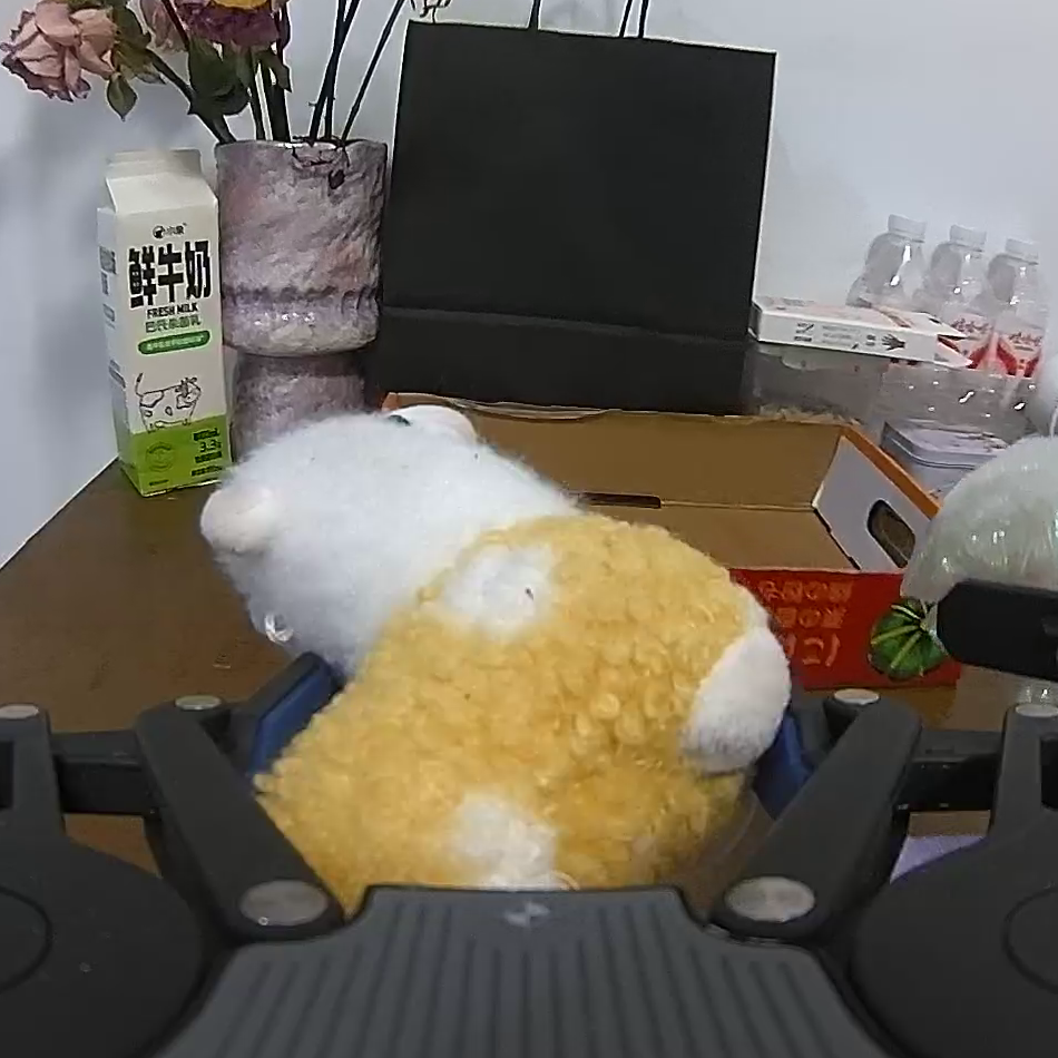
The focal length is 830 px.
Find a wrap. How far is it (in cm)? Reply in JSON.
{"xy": [1041, 528], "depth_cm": 15.3}
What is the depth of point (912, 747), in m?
0.090
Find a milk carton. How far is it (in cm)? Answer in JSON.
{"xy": [162, 322], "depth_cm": 51.0}
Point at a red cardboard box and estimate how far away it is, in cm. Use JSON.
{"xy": [757, 483], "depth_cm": 58.9}
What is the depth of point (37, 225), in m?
0.636
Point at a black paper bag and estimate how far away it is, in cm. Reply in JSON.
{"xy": [579, 227], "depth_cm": 54.3}
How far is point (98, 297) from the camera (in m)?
0.661
